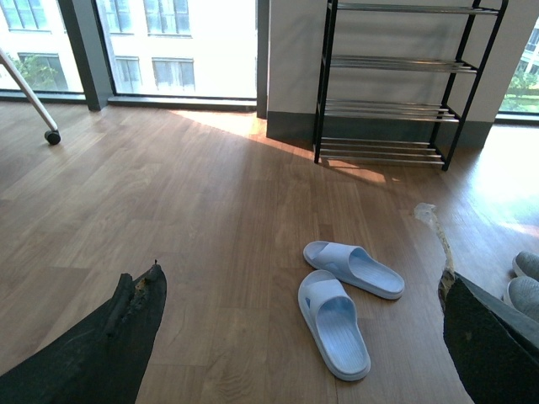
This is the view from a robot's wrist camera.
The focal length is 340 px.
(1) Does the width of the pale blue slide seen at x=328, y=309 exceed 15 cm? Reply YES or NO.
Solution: NO.
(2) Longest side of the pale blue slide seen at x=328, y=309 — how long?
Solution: 23.1 cm.
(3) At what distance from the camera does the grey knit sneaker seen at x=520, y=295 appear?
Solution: 69.9 cm.
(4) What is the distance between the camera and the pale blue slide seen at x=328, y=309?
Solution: 67.0 cm.
